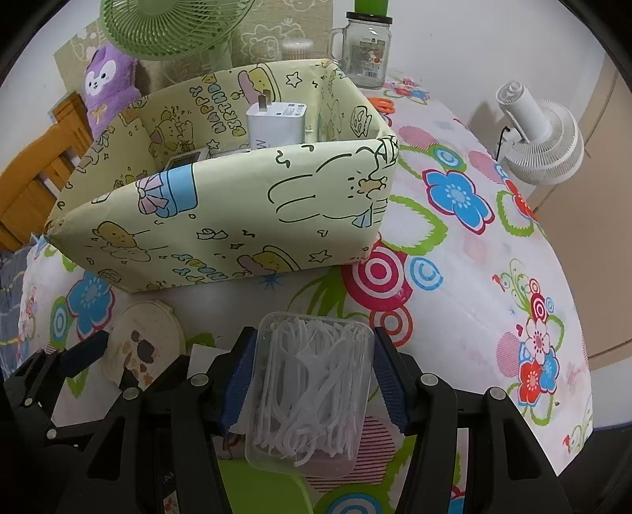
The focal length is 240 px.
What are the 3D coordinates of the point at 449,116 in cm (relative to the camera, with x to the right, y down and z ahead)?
(21.8, -24.9, 28.9)

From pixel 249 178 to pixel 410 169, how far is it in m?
0.195

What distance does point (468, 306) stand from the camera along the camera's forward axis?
0.155m

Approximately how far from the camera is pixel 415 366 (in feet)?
0.277

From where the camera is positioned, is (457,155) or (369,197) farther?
(457,155)

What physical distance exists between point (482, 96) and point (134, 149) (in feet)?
2.646

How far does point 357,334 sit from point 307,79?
204mm

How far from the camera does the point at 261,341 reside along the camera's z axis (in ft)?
0.399

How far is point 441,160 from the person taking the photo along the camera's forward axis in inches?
9.02

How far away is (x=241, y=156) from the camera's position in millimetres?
78

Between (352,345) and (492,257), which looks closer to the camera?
(352,345)

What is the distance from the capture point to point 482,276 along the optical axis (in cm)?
16.6

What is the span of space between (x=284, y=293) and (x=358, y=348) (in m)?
0.067

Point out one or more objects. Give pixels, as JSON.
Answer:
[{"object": "white fan", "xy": [541, 138]}]

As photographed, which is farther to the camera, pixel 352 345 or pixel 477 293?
pixel 477 293

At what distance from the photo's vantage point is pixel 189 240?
108 millimetres

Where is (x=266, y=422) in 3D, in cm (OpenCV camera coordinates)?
(-2.3, 7.3, 9.9)

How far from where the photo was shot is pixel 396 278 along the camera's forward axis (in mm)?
166
